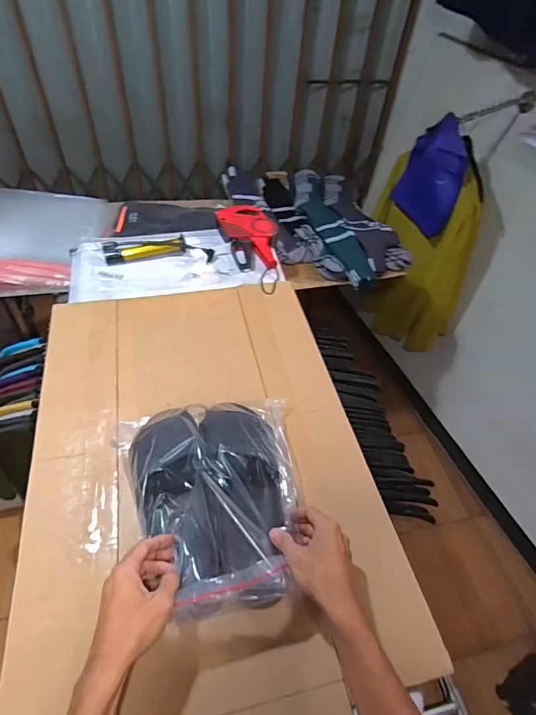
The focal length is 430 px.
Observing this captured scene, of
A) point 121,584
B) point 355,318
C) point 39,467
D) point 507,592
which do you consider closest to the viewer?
point 121,584

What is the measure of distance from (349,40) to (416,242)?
37.95 inches

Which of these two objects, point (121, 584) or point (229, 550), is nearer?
point (121, 584)

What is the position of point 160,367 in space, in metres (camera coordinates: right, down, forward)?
(-0.200, 0.018, 0.799)

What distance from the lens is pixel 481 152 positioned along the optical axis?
149.7 centimetres

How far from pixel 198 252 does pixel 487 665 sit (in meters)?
1.495

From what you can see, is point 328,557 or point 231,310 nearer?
point 328,557

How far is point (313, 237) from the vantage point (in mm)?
1197

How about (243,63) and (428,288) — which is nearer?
(428,288)

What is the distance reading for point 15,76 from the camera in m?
1.645

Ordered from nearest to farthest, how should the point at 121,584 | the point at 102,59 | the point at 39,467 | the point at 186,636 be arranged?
the point at 121,584 < the point at 186,636 < the point at 39,467 < the point at 102,59

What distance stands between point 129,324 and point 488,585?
1464mm

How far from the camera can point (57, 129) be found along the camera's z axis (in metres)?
1.805

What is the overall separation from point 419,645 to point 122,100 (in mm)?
2060

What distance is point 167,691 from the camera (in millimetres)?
478

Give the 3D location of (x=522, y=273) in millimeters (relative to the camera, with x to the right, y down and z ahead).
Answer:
(919, -303, 1547)

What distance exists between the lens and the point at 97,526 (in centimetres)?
59.6

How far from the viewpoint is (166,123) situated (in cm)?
187.7

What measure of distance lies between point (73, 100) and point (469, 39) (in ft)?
4.985

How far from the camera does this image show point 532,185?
4.561 feet

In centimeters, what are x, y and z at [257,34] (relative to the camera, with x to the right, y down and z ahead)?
(-4.0, -126.7, 168.2)

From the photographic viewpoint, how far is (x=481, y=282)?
64.64 inches

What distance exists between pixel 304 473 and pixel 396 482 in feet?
1.369
